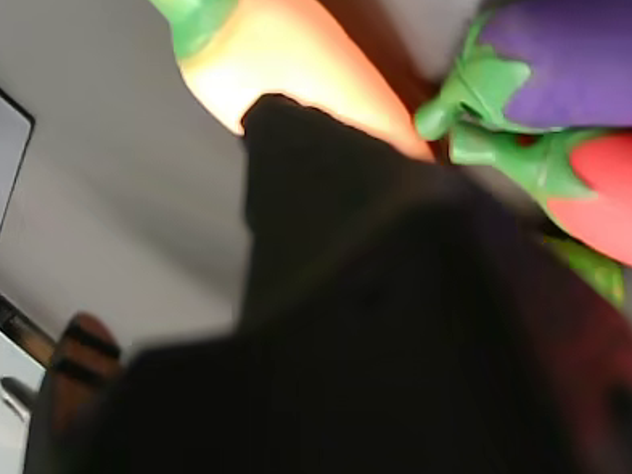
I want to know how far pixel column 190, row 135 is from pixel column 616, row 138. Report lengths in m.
Straight line: 0.163 meters.
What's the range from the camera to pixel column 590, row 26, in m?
Looks like 0.145 meters.
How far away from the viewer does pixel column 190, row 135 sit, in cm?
Approximately 26.8 centimeters.
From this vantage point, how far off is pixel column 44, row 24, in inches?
It's about 10.2 inches away.
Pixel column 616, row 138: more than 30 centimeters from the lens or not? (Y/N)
N
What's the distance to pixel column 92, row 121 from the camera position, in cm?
About 29.0 centimeters from the camera.
